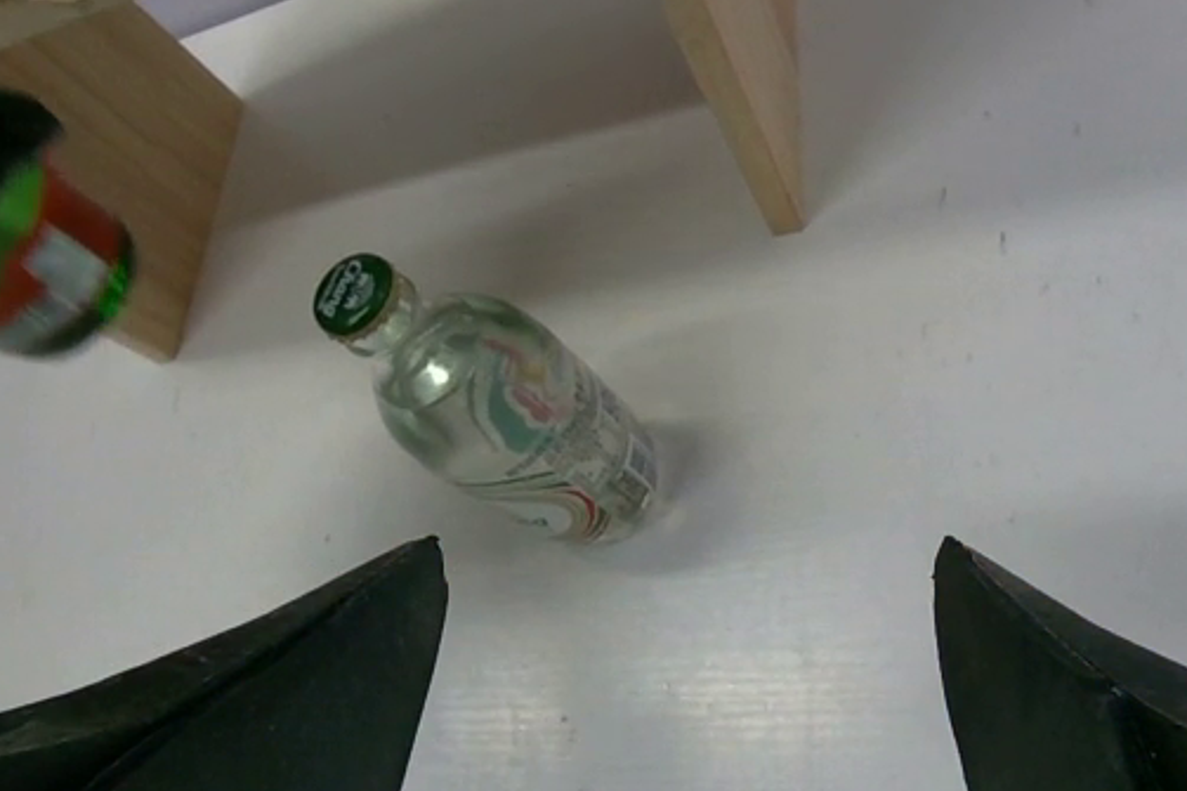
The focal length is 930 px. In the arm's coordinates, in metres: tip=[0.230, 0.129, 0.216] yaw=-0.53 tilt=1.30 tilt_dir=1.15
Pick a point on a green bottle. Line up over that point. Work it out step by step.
Green bottle: at (10, 223)
Going straight down, the gripper lands at: (922, 725)
Gap right in the image ≈ -0.220 m
Gap up in the image ≈ 0.127 m
Image right, in the arm's axes = (cos(yaw), sin(yaw)) = (cos(-0.53), sin(-0.53)) = (0.863, -0.506)
Image up, in the arm's axes = (-sin(yaw), cos(yaw)) = (0.506, 0.863)
Move = gap right * image right + gap up * image up = -0.220 * (0.863, -0.506) + 0.127 * (0.506, 0.863) = (-0.126, 0.221) m
Target = tip + move = (0.230, 0.129) + (-0.126, 0.221) = (0.104, 0.350) m
Length of the move = sqrt((-0.126)^2 + 0.221^2) = 0.254 m
Lined up already (within 0.02 m)? 0.254 >= 0.02, so no
